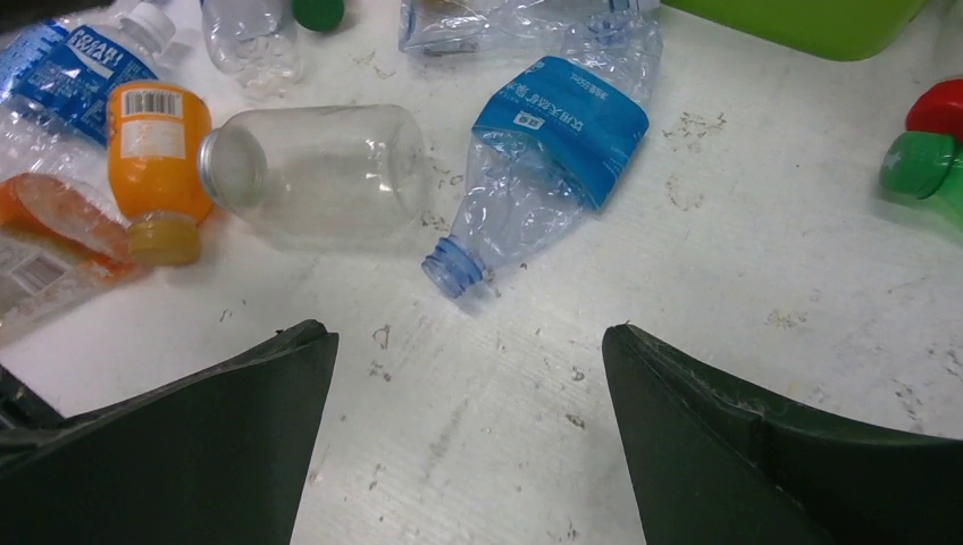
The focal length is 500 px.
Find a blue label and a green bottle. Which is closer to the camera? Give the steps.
Blue label: at (557, 105), depth ≈ 28.4 cm
Green bottle: at (921, 170), depth ≈ 23.3 cm
Compare the depths: 23.3 < 28.4
Answer: green bottle
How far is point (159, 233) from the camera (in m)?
0.311
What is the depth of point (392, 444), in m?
0.275
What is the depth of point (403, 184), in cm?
29.6
